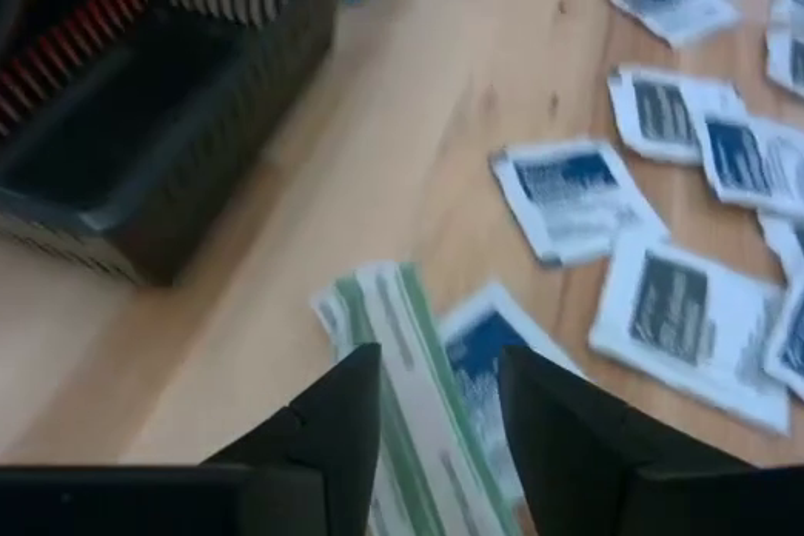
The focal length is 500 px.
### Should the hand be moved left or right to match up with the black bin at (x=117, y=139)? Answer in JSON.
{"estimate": "left"}

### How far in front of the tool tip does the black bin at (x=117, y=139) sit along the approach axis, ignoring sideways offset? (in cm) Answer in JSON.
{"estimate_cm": 9.2}

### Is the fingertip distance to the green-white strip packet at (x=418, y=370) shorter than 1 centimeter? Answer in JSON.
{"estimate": false}

